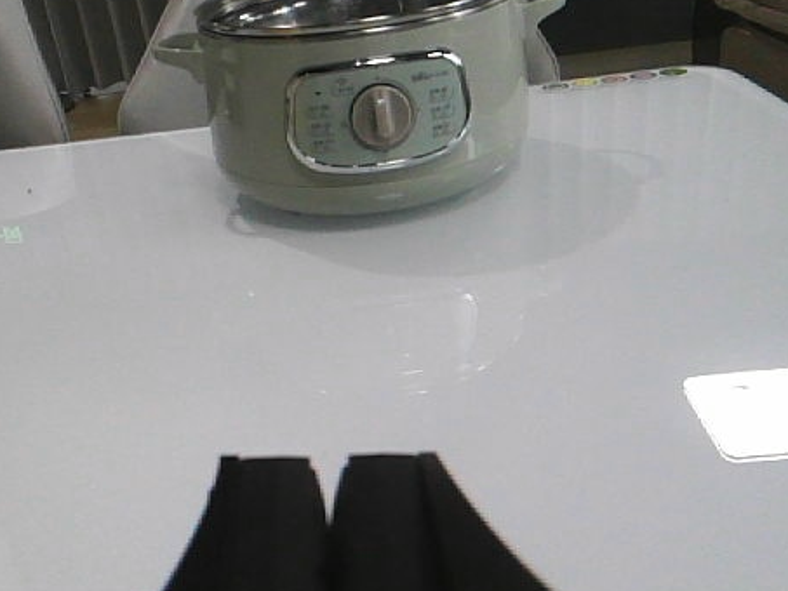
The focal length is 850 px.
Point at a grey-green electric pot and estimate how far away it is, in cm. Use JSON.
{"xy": [362, 68], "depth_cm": 53.3}
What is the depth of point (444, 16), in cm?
53.7
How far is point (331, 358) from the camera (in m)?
0.45
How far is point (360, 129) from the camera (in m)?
0.55
